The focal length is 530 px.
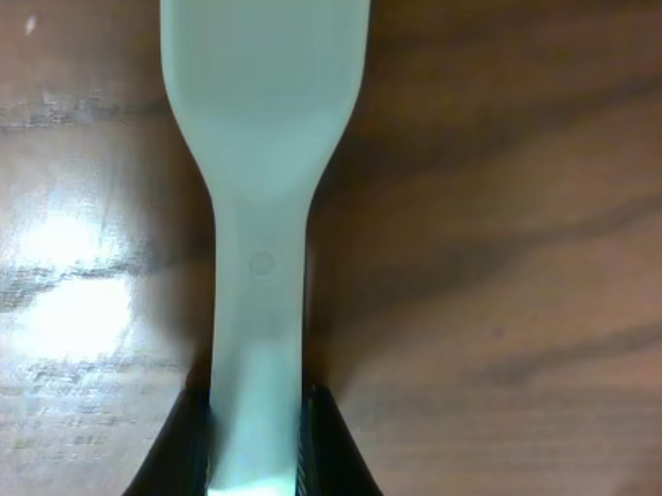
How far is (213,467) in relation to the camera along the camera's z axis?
0.067m

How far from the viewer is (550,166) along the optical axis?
82mm

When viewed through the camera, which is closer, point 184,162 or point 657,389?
point 184,162

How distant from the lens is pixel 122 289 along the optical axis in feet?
0.273

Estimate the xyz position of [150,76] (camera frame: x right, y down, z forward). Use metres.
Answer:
(-0.025, -0.024, 0.069)

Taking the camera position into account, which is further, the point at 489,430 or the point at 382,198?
the point at 489,430

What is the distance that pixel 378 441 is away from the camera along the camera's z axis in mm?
103

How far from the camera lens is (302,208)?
7.5 cm

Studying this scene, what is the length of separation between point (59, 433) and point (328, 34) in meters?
0.087

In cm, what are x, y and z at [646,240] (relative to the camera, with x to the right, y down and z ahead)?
(4.8, -0.1, 8.9)

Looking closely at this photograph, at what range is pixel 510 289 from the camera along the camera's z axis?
91 mm

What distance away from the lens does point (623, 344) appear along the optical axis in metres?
0.098

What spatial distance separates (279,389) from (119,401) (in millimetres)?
34

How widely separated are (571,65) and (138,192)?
63mm

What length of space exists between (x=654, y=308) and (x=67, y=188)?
0.097 metres

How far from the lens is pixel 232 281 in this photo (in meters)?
0.077

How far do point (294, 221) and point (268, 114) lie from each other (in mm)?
16

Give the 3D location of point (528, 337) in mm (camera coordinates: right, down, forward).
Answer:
(33, 15, 96)

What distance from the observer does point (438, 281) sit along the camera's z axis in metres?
0.089

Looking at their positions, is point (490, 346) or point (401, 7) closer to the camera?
point (401, 7)
